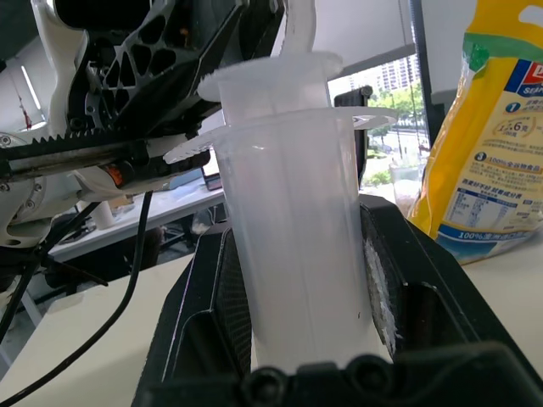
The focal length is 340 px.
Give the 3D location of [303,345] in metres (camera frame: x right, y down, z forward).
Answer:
(0.009, 0.035, 0.083)

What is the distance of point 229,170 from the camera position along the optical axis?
77mm

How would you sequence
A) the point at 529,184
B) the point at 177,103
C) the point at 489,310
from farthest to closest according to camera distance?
the point at 529,184, the point at 177,103, the point at 489,310

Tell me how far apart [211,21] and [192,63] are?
1.0 centimetres

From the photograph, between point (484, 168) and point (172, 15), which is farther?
point (484, 168)

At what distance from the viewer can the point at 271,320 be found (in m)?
0.082

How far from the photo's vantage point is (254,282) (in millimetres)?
81

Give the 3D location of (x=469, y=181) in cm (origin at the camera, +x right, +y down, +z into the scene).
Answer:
(17.7, -1.9, 29.0)

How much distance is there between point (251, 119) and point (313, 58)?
1.9 centimetres

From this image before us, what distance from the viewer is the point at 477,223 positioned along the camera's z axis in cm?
30.1

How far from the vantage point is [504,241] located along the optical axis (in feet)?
1.007

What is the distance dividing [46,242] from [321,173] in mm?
231

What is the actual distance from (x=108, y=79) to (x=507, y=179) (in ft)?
1.000

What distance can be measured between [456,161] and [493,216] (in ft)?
0.196

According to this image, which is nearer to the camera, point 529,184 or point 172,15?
point 172,15

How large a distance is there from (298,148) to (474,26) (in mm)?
244

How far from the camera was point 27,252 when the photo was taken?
219 millimetres

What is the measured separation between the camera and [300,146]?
72mm

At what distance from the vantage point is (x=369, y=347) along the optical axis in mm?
85

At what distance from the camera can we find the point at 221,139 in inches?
2.96

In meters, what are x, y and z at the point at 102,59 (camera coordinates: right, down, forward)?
(-0.056, -0.049, 0.113)

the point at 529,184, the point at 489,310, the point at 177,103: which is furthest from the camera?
the point at 529,184

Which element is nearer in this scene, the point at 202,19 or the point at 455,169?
the point at 202,19
